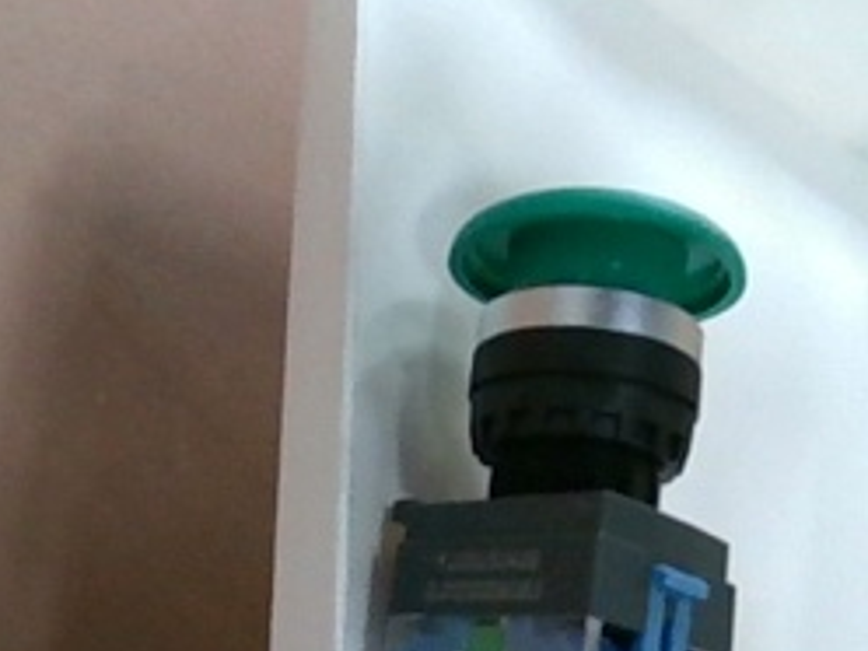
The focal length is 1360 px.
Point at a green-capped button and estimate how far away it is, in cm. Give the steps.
Position in the image: (575, 236)
Opposite edges: (458, 237), (744, 259)
Span in pixels = sqrt((744 - 458)**2 + (259 - 237)**2) = 287 px
True span ~ 3.9 cm
Depth = focal length * true span / span in pixels = 1360 * 3.9 / 287 = 18.5 cm
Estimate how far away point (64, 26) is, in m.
0.261
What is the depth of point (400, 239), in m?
0.200
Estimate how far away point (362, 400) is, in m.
0.188
